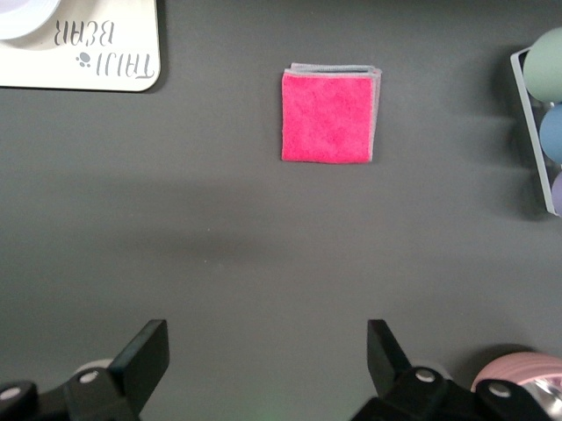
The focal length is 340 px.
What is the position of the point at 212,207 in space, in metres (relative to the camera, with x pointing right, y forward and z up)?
(-0.106, 0.500, 0.006)

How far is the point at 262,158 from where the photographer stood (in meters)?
0.474

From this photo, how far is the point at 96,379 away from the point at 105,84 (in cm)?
45.6

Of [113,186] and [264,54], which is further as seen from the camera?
[113,186]

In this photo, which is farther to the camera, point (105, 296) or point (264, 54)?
point (105, 296)

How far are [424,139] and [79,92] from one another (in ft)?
1.561

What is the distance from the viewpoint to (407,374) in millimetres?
106

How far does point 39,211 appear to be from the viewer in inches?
20.57

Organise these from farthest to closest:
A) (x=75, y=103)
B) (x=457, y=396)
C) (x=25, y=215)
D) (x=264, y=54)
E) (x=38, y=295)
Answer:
(x=38, y=295) → (x=25, y=215) → (x=75, y=103) → (x=264, y=54) → (x=457, y=396)

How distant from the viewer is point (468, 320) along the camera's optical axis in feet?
1.721

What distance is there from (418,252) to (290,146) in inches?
9.60

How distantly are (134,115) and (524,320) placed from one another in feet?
2.145

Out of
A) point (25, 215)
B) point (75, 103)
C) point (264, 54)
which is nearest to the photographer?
point (264, 54)

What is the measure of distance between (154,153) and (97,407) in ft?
1.431

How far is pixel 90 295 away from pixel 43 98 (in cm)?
30.9

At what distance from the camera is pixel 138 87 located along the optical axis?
0.454 m

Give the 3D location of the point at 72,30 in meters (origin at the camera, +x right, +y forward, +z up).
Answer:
(-0.278, 0.442, 0.239)

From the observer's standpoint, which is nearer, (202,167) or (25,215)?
(202,167)

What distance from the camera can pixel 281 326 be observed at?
1.808ft

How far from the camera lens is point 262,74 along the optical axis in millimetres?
442

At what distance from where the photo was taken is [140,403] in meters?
0.126

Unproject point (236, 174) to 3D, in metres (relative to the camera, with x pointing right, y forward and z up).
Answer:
(-0.067, 0.483, 0.054)

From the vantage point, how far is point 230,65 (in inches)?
17.40
